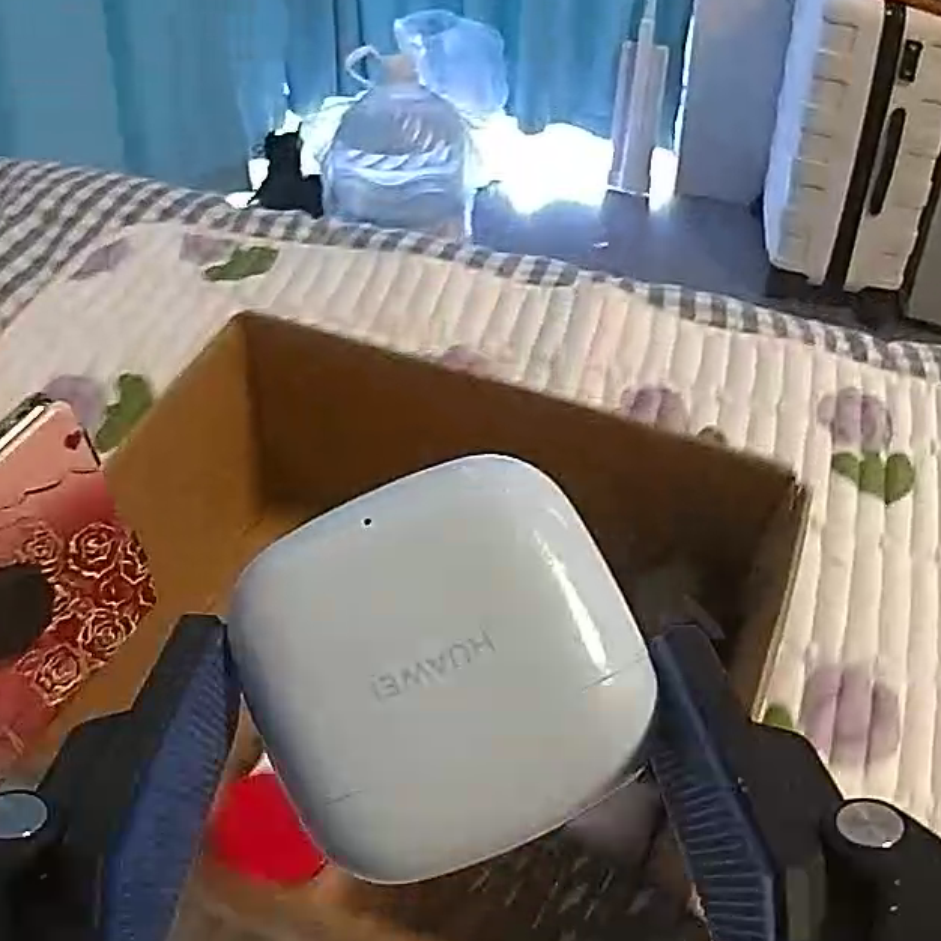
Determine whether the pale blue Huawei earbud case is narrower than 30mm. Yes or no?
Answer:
no
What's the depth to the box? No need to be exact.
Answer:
353mm
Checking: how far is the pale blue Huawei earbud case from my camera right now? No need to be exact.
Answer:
103mm
